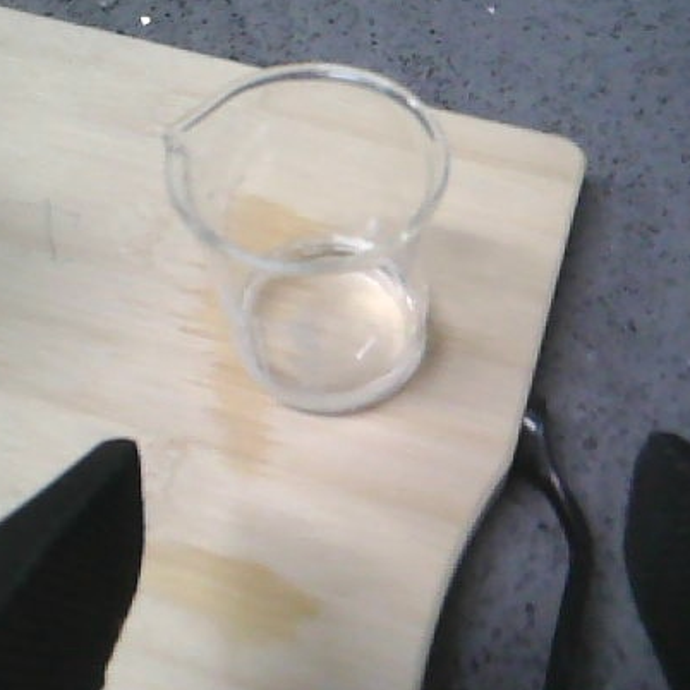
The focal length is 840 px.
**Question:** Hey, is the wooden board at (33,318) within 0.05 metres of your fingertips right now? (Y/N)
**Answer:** N

